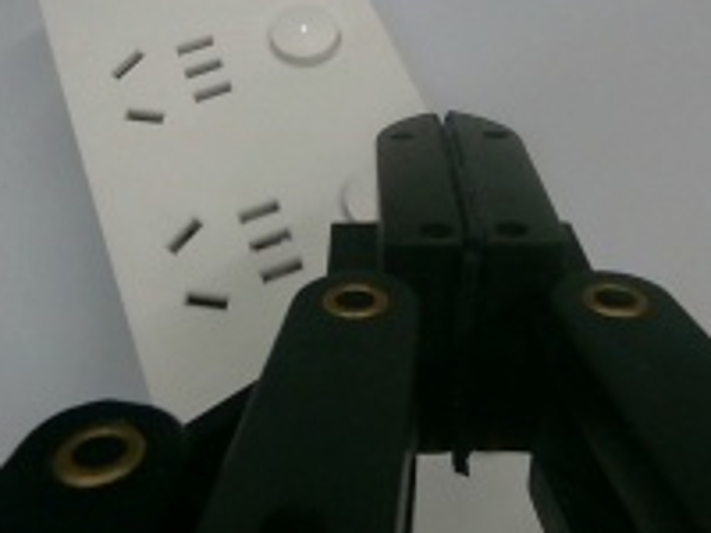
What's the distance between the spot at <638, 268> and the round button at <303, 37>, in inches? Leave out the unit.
3.6
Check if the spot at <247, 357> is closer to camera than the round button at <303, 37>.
Yes
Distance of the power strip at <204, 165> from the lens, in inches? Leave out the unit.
6.0
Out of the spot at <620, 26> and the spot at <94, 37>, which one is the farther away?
spot at <620, 26>
